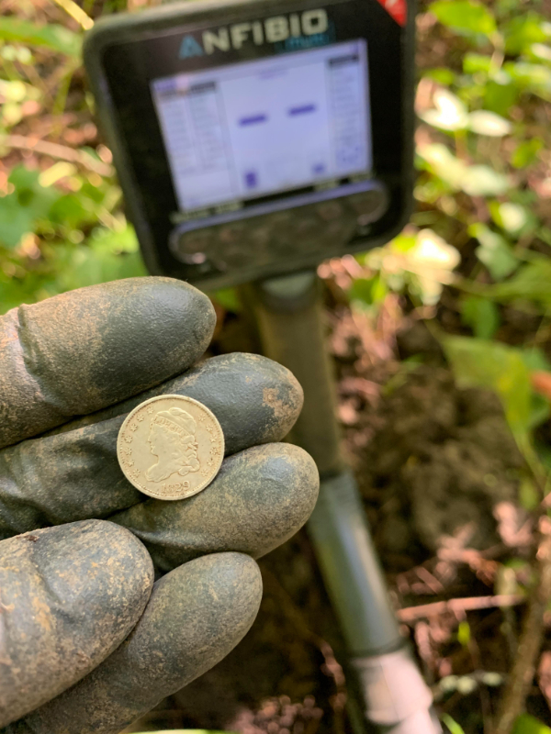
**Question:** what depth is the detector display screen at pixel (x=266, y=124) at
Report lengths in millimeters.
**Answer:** 262 mm

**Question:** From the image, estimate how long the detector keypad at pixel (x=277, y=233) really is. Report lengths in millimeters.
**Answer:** 90 mm

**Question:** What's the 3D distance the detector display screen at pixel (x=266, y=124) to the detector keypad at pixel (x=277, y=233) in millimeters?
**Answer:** 43 mm

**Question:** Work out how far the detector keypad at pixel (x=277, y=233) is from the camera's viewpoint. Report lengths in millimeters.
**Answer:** 280 mm

